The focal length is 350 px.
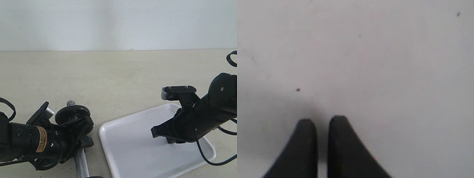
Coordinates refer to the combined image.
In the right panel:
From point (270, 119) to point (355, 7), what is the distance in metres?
0.054

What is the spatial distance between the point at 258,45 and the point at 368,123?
0.169 ft

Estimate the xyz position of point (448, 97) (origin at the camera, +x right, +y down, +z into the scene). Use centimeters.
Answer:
(3.3, 0.3, 12.9)

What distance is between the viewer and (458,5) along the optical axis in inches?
4.89

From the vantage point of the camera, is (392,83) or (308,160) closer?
(308,160)

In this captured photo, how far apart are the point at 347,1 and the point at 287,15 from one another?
23mm

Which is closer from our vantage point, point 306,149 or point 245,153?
point 306,149

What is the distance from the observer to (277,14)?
0.425 ft

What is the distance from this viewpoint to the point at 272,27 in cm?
13.0

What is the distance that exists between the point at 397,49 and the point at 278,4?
4.8 centimetres

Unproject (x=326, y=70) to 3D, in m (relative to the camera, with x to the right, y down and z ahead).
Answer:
(-0.011, -0.007, 0.132)

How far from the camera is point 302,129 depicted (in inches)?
4.26

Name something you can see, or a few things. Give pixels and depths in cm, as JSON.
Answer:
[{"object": "speckled white tray", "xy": [308, 1], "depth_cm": 12.8}]

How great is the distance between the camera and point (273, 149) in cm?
13.8

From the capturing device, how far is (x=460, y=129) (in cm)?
13.1

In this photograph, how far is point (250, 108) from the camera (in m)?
0.136

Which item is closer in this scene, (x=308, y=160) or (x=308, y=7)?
(x=308, y=160)

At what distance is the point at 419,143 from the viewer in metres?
0.133
